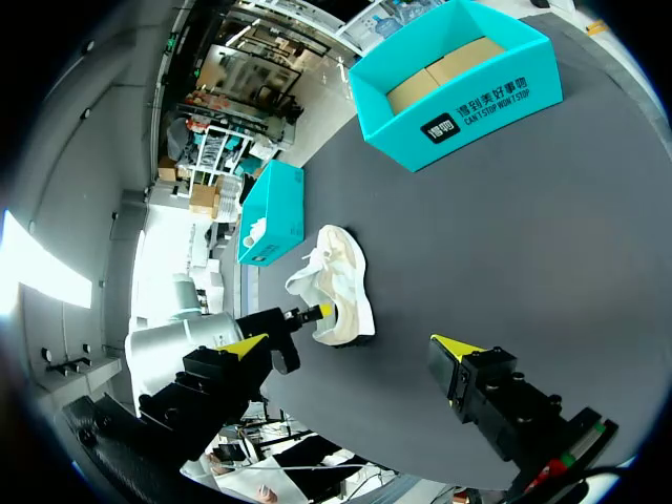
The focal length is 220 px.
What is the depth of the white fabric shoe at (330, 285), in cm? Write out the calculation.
Physical span ≈ 15.7 cm
Opposite edges: (288, 291), (362, 281)
Apparent span = √((362 - 288)² + (291 - 281)²) = 75 px
Distance = focal length × physical span / apparent span = 220 × 15.7 / 75 = 46.1 cm
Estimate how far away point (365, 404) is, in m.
0.432
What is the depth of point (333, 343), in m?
0.416
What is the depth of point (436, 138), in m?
0.315
